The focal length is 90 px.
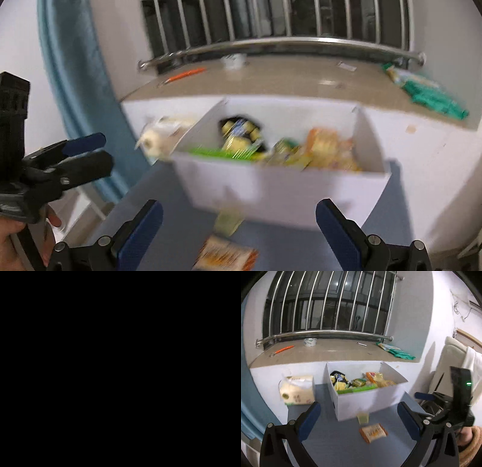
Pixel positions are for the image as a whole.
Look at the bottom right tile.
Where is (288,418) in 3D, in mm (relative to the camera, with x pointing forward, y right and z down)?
(224, -247, 148)

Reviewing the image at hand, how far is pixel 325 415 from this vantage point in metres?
0.279

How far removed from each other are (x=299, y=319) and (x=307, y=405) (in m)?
0.706

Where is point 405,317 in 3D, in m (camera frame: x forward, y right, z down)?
(0.704, 0.456, -0.576)

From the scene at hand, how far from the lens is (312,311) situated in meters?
0.571

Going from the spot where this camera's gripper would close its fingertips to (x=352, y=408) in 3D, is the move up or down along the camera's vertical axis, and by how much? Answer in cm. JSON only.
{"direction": "down", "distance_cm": 6.3}

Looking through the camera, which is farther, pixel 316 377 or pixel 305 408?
pixel 316 377

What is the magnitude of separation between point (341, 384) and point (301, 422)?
11.73 inches

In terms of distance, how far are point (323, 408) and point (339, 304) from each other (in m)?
0.753

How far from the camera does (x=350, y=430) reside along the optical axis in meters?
0.253

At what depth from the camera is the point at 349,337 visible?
2.950 feet

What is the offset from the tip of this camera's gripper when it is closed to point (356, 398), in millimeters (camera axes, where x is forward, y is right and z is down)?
(111, -9, 25)

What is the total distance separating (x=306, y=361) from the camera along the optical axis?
34.6cm

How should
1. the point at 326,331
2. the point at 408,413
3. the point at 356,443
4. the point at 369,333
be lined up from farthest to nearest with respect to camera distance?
1. the point at 369,333
2. the point at 326,331
3. the point at 356,443
4. the point at 408,413

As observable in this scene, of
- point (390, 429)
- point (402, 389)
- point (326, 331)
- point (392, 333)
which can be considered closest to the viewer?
point (390, 429)

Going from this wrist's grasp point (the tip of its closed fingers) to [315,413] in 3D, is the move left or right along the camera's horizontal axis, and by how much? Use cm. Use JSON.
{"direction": "left", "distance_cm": 4.8}

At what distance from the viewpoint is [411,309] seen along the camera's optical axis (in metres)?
0.616

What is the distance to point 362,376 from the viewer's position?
478mm

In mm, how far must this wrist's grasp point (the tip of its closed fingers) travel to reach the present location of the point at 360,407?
157

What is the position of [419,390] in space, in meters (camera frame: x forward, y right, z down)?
(0.976, 0.739, 0.192)

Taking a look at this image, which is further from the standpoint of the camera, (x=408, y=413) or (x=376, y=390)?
(x=376, y=390)

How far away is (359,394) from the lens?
23.9 cm

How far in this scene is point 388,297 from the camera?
0.750 m

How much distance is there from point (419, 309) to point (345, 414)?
0.949 m

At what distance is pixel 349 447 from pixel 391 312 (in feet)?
4.010

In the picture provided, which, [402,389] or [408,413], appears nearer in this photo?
[408,413]

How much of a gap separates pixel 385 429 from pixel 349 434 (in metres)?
0.123
